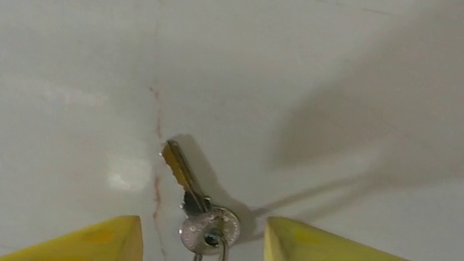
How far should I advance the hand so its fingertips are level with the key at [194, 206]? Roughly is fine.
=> 1 centimetre
